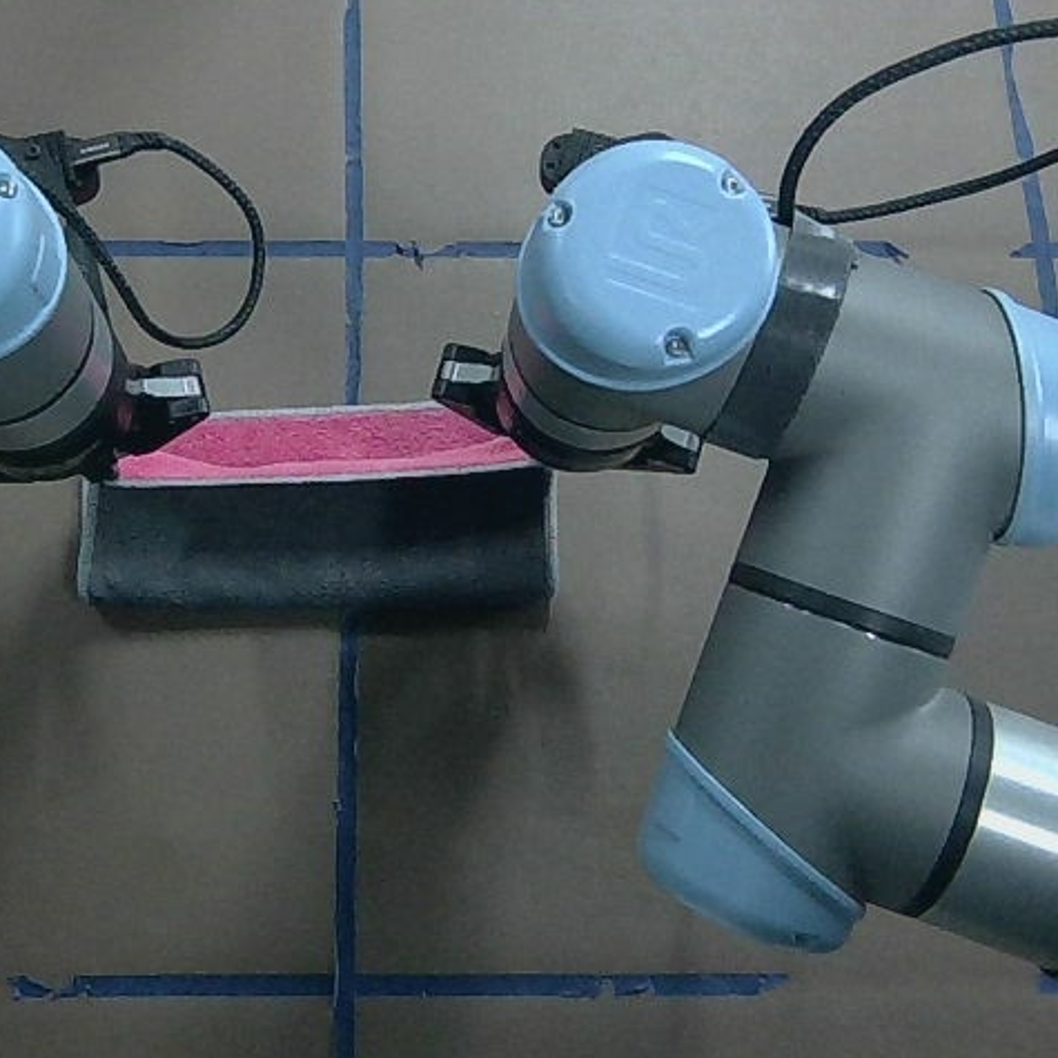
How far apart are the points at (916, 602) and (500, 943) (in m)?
0.358
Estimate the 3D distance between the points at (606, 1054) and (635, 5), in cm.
60.3
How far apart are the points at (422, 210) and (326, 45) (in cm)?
12.5
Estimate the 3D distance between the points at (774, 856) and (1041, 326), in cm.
18.8
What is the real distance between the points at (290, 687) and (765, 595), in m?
0.360
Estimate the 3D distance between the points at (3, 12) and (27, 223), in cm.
53.3
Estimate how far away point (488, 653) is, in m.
0.814
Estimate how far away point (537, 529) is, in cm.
81.6
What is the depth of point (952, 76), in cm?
94.1
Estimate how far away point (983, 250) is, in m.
0.898
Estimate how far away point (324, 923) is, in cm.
76.5
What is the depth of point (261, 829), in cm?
78.5
